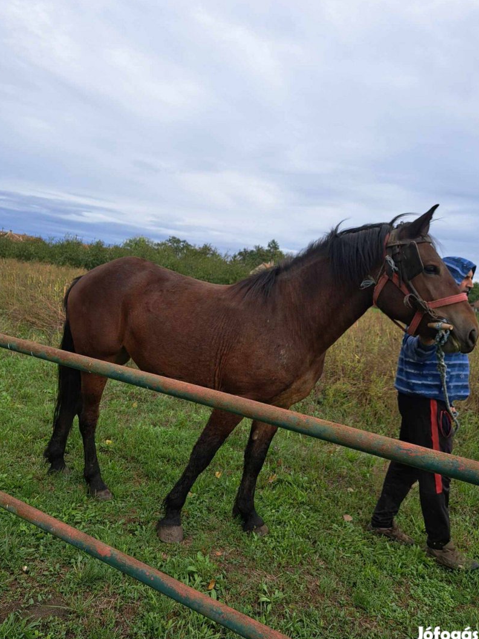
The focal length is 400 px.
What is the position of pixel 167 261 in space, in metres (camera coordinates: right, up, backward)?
(-3.83, 3.12, -21.37)

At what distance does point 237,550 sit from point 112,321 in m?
1.99

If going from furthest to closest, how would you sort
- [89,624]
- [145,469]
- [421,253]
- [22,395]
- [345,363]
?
[345,363] → [22,395] → [145,469] → [421,253] → [89,624]

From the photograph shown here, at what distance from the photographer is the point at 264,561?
9.11 feet

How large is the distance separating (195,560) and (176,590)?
5.83 feet

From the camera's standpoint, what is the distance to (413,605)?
2540mm

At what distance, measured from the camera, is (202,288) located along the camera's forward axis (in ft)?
10.8

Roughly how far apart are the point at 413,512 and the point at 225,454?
6.04ft

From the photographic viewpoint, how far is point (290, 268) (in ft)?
9.99

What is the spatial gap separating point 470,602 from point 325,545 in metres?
0.97

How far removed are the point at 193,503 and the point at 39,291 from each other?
774 centimetres

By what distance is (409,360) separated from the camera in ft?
9.73

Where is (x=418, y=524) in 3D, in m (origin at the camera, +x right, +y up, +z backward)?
(1.50, -1.72, -3.36)

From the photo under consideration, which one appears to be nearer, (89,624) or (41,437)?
(89,624)

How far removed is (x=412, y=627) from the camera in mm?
2403

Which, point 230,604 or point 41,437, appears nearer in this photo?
point 230,604

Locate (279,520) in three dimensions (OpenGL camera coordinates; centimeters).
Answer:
(32, -164, -328)

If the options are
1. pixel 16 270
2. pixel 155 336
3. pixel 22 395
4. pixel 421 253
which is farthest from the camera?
pixel 16 270

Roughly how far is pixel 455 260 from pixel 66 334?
130 inches

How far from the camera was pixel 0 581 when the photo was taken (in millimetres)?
2294

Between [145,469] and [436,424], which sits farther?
[145,469]

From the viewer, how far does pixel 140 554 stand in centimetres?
265

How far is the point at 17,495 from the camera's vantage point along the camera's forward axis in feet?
10.2
